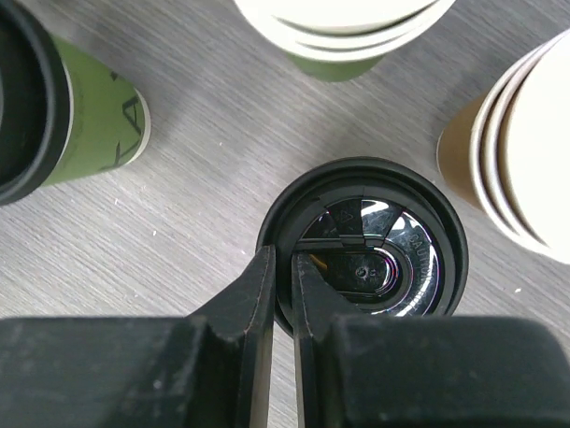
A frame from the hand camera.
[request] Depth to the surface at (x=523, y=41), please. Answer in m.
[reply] The surface at (x=523, y=41) is at a depth of 0.217 m.
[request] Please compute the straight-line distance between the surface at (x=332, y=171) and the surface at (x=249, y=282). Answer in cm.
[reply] Between the surface at (x=332, y=171) and the surface at (x=249, y=282), the distance is 6.1 cm.
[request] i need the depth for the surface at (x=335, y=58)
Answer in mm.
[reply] The surface at (x=335, y=58) is at a depth of 127 mm.
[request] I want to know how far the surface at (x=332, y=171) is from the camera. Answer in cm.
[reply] Seen from the camera, the surface at (x=332, y=171) lies at a depth of 14.4 cm.
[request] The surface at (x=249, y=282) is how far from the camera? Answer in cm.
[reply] The range from the camera to the surface at (x=249, y=282) is 10.5 cm.
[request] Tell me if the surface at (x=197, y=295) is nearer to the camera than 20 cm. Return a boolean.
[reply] false
